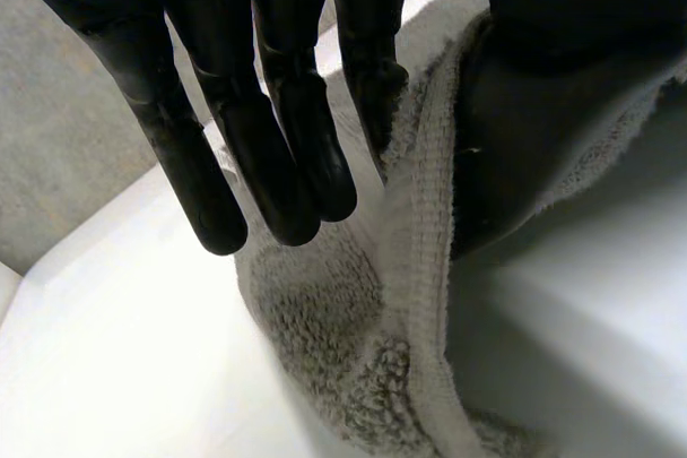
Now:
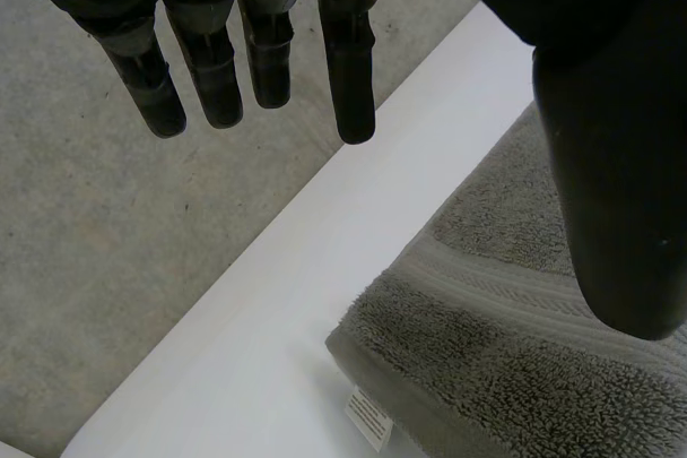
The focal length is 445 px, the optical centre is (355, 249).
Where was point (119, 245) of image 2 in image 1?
[101, 74]
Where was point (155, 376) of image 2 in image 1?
[124, 207]
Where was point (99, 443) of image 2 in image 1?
[65, 258]
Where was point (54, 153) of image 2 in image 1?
out of view
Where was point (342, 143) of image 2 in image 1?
hidden
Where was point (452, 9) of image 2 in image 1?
out of view
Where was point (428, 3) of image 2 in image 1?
out of view
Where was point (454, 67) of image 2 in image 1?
out of view
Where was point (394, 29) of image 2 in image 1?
out of view
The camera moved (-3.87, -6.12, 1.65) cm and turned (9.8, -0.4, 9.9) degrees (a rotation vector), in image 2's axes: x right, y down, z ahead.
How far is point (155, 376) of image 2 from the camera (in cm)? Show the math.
In image 1: (124, 207)
Lens distortion: small
With the camera's turn undone = (124, 207) rotated by (-9.8, 0.4, -9.9) degrees = (129, 323)
Shift in y = 323 - 376 = -53 px
Pixels from centre = 323 - 249 = 74 px
Depth = (focal length × move down - pixels from centre × move ahead) / shift = (445 × (-6.12) - 74 × 1.65) / (-53) = (-2723.4 - 122.1) / (-53) = -2845.5 / (-53) = 53.7 cm
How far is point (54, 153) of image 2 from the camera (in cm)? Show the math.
In image 1: out of view, so can't triangulate
Depth ≈ 51.8 cm
